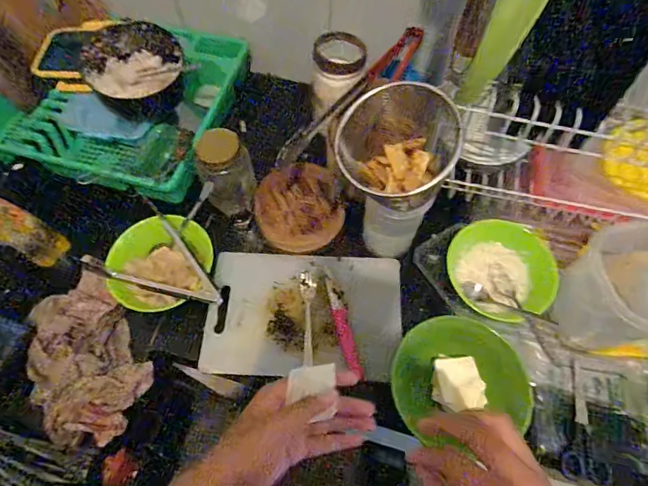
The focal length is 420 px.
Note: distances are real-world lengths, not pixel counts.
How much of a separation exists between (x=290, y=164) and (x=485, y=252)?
0.327m

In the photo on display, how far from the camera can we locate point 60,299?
24.55 inches

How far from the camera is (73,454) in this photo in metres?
0.549

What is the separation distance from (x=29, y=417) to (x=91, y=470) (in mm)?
110

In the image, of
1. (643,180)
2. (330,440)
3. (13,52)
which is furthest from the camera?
(13,52)

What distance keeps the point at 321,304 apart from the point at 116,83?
49.4cm

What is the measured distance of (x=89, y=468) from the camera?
55.4 cm

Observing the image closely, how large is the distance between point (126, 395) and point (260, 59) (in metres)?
0.619

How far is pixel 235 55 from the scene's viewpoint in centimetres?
77.0

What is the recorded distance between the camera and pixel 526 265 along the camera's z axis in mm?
624

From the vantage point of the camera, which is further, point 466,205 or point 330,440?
point 466,205

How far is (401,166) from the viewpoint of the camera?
51.3 centimetres

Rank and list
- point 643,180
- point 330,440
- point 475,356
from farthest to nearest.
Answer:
point 643,180 → point 475,356 → point 330,440

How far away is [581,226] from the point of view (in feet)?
2.110

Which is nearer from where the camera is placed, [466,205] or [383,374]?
[383,374]

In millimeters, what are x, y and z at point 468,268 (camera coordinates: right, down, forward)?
(216, 38, 623)

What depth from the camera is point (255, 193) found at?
66.4cm

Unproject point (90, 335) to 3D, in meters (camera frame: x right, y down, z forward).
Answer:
(-0.337, 0.134, 0.604)

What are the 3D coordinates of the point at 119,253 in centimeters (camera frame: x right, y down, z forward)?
(-30.4, 1.5, 62.0)

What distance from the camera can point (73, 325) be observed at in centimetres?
60.6

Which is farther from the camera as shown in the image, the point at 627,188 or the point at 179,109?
the point at 179,109

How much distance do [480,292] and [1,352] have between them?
67.8 cm

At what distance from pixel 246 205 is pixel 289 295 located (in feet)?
0.516
